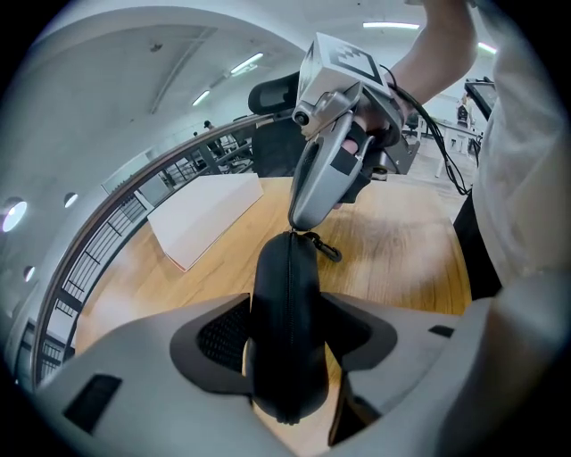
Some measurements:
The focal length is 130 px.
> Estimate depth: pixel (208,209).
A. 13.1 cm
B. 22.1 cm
B.
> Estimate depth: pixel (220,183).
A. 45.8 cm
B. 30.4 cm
B.
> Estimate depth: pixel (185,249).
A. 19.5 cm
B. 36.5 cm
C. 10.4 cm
A.
